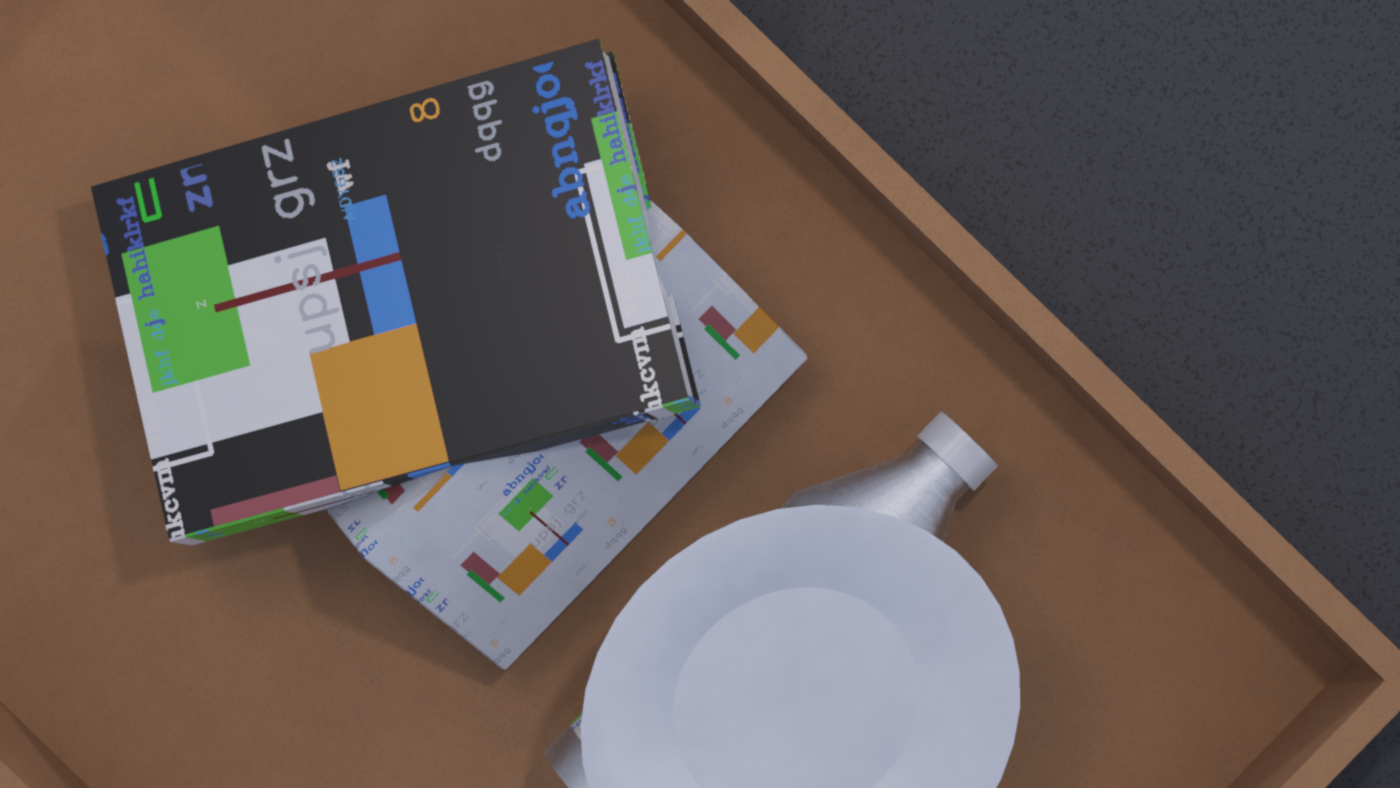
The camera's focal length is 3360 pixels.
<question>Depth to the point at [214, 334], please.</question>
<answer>approximately 1.24 meters</answer>
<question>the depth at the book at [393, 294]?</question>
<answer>approximately 1.23 meters</answer>
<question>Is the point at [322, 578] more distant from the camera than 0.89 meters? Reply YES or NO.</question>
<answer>YES</answer>
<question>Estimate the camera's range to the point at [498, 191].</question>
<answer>approximately 1.23 meters</answer>
